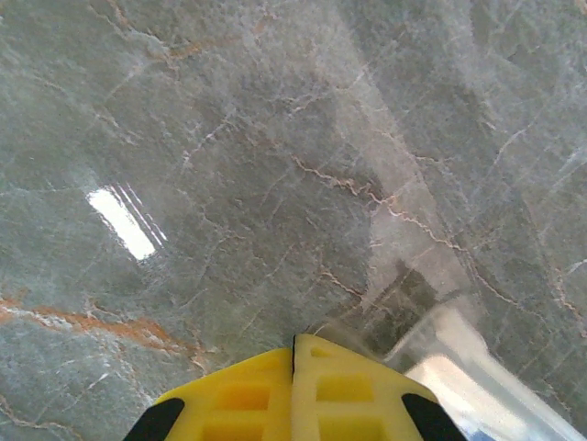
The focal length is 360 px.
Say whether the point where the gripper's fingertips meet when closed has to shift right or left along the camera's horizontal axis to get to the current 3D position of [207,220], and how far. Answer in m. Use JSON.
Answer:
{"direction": "left", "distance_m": 0.020}

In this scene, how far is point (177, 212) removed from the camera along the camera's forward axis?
0.08 metres

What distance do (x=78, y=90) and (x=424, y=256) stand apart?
0.09 meters

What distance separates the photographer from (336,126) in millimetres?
81

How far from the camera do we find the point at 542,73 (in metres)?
0.08

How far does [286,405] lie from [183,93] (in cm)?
6.5

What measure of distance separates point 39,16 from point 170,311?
0.227 feet

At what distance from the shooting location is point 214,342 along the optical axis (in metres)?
0.09

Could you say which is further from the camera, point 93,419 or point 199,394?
point 93,419

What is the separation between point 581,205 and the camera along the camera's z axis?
0.09 meters

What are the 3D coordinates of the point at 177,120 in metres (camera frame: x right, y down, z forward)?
(-0.024, -0.022, 0.079)

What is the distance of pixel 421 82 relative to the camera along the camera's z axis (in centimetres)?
7.9

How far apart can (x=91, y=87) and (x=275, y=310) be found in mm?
66

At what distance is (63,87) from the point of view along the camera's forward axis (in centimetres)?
7.6

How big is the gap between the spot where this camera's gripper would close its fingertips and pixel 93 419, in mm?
57

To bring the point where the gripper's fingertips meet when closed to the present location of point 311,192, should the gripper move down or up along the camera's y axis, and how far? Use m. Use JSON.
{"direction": "up", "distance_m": 0.041}

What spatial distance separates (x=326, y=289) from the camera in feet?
0.30

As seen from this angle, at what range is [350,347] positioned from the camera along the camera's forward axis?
9.5 cm

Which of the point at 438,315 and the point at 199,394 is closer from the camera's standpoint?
the point at 199,394

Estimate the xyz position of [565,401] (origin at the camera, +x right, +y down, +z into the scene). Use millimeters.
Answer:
(80, 52, 103)

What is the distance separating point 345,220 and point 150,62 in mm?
55

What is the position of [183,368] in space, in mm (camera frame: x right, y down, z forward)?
(-27, 38, 93)

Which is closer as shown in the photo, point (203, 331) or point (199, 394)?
point (199, 394)

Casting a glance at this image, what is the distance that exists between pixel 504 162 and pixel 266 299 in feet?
0.22

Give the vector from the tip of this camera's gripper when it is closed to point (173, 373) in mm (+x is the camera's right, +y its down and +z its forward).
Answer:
(-31, 5, 0)
